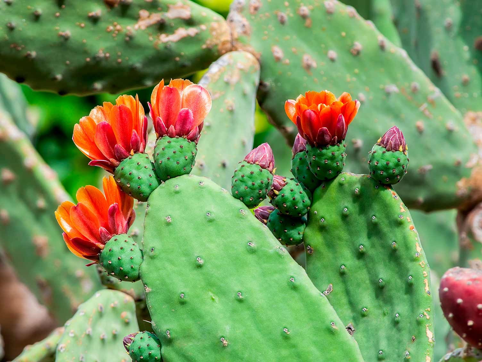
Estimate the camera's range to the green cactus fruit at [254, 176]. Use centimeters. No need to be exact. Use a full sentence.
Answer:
Relative to the camera, the green cactus fruit at [254, 176] sits at a depth of 63 cm.
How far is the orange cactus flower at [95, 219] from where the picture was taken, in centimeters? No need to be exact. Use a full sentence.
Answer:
The orange cactus flower at [95, 219] has a depth from the camera of 62 cm.
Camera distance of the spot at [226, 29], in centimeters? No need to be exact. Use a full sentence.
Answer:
The distance between the lens and the spot at [226, 29] is 91 cm.
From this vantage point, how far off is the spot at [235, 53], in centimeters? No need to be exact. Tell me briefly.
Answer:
The depth of the spot at [235, 53] is 90 cm.
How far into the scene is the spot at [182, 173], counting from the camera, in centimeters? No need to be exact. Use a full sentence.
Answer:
The spot at [182, 173] has a depth from the camera of 63 cm.
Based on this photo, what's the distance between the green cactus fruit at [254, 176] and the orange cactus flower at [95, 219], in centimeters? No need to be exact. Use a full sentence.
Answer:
The 3D distance between the green cactus fruit at [254, 176] and the orange cactus flower at [95, 219] comes to 12 cm.
